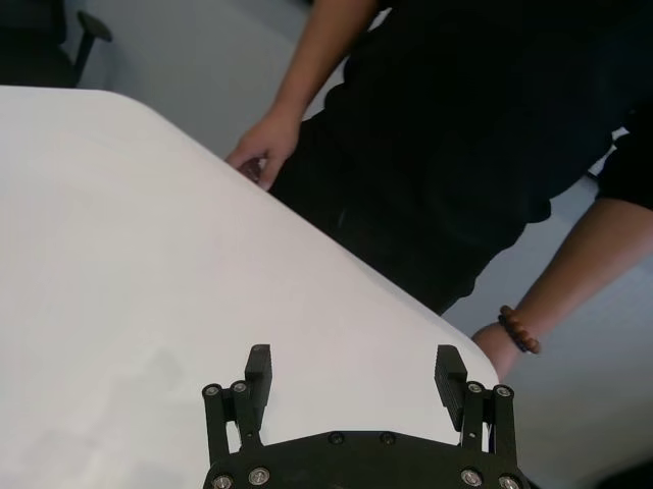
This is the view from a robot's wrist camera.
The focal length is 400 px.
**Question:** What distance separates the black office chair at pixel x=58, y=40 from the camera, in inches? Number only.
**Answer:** 62.5

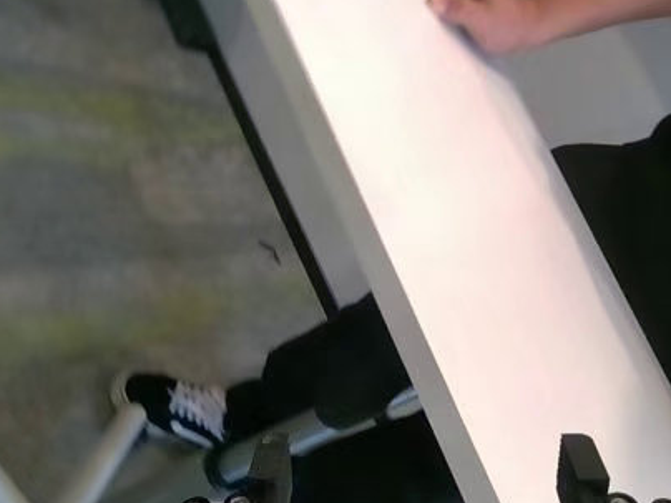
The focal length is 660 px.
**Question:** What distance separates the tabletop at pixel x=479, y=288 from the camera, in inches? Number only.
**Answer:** 13.8

